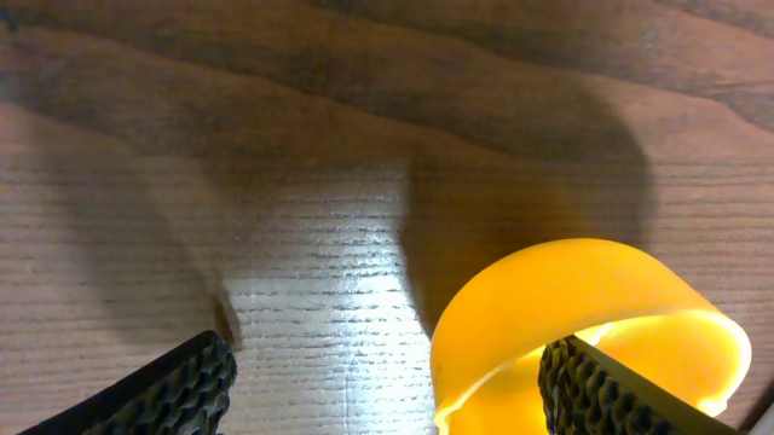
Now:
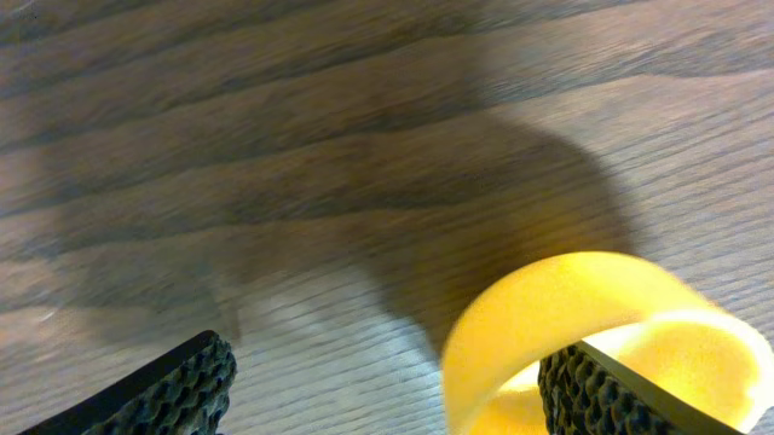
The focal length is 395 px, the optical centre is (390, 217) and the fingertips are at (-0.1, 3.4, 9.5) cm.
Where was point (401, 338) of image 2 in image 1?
[399, 294]
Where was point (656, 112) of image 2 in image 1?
[709, 142]
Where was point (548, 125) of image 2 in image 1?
[628, 114]
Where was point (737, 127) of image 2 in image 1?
[753, 182]
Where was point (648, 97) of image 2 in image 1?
[713, 126]
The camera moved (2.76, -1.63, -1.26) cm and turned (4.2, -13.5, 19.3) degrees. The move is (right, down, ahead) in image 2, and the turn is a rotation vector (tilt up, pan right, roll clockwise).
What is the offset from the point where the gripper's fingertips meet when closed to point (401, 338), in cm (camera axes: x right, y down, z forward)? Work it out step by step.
Same point in image 1: (399, 294)
Lens distortion: small
Without the rotation = (399, 294) rotated by (-4.2, 13.5, -19.3) degrees = (526, 304)
Disparity in x = 526 - 401 = 125 px
Pixels from centre = 526 - 390 = 136 px
Depth = (focal length · move right - pixels from centre · move ahead) / disparity = (395 · 2.76 - 136 · (-1.26)) / 125 = (1090.2 - (-171.36)) / 125 = 1261.56 / 125 = 10.1 cm
Right of the camera = (x - centre x) · depth / focal length = (401 - 390) · 10.1 / 395 = 0.3 cm
Down from the camera = (y - centre y) · depth / focal length = (338 - 217) · 10.1 / 395 = 3.1 cm
From the fingertips = (right, down, depth) - fingertips = (0.3, 3.1, 10.1) - (-0.1, 3.4, 9.5) = (0.4, -0.3, 0.6) cm
Between the fingers? maybe
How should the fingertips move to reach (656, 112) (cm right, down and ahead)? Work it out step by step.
Same point in image 1: (709, 142)
Lens distortion: small
Without the rotation = (709, 142) rotated by (-4.2, 13.5, -19.3) degrees = (836, 15)
Disparity in x = 836 - 656 = 180 px
Pixels from centre = 836 - 390 = 446 px
Depth = (focal length · move right - pixels from centre · move ahead) / disparity = (395 · 2.76 - 446 · (-1.26)) / 180 = (1090.2 - (-561.96)) / 180 = 1652.16 / 180 = 9.2 cm
Right of the camera = (x - centre x) · depth / focal length = (656 - 390) · 9.2 / 395 = 6.2 cm
Down from the camera = (y - centre y) · depth / focal length = (112 - 217) · 9.2 / 395 = -2.4 cm
From the fingertips = (right, down, depth) - fingertips = (6.2, -2.4, 9.2) - (-0.1, 3.4, 9.5) = (6.3, -5.8, -0.3) cm
Between the fingers? no
